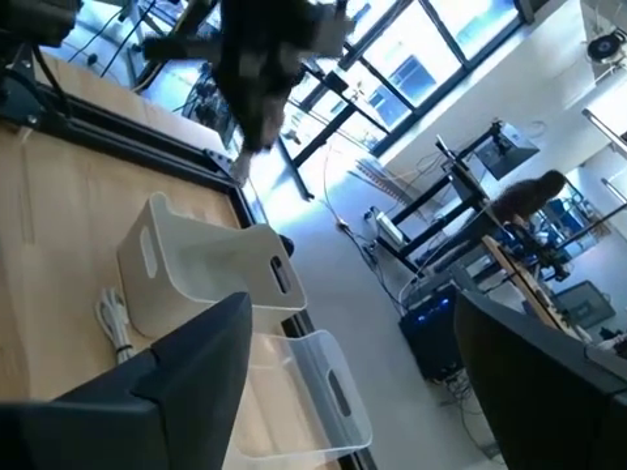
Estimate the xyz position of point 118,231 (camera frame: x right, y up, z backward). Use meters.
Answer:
(-0.224, 0.004, -0.489)

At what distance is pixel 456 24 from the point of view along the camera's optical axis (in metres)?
4.425

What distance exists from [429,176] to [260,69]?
14.533 feet

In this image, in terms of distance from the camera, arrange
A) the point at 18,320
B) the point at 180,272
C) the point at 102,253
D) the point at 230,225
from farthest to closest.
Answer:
1. the point at 230,225
2. the point at 180,272
3. the point at 102,253
4. the point at 18,320

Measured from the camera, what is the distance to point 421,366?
2860 millimetres

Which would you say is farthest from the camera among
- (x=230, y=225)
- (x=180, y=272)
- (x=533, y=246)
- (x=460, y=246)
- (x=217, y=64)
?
(x=460, y=246)

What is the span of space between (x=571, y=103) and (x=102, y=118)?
530.9cm

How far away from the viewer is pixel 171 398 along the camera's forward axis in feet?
0.201

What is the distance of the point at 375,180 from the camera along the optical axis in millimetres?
4586

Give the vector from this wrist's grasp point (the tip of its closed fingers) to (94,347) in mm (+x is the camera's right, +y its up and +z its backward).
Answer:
(-208, -82, -270)

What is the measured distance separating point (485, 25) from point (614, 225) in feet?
7.971

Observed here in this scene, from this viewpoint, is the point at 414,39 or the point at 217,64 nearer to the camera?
the point at 217,64

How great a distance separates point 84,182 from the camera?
0.500 meters

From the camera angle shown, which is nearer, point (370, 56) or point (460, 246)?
point (460, 246)

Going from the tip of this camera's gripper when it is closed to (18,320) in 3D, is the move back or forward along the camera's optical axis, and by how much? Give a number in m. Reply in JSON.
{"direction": "forward", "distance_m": 0.238}

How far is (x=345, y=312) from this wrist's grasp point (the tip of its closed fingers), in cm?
256.8

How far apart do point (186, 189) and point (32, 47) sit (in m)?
0.250

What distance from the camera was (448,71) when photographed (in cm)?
473.6

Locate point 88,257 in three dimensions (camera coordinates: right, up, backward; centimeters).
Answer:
(-23.0, -2.3, -43.5)

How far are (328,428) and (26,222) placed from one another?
392 millimetres

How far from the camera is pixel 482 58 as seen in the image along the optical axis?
15.002 ft

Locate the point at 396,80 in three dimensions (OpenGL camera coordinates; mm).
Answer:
(935, 1742, -4743)

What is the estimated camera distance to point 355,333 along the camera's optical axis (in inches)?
100.66

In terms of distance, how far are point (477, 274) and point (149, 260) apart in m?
3.300

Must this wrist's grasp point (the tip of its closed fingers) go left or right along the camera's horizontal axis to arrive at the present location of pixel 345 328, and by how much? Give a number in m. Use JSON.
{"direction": "right", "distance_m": 0.179}

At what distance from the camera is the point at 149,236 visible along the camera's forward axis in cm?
42.2
